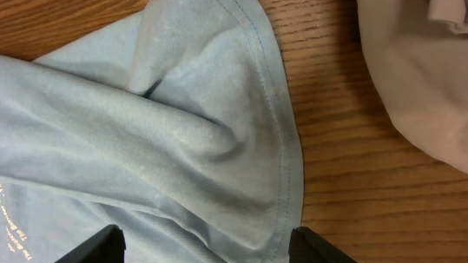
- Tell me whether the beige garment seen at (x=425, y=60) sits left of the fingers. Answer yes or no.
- no
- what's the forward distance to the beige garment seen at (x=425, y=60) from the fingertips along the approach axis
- 3.4 centimeters
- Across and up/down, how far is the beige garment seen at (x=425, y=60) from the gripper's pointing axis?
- right by 8.1 centimeters, up by 5.4 centimeters
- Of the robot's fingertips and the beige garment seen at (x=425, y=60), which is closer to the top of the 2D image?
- the beige garment seen at (x=425, y=60)
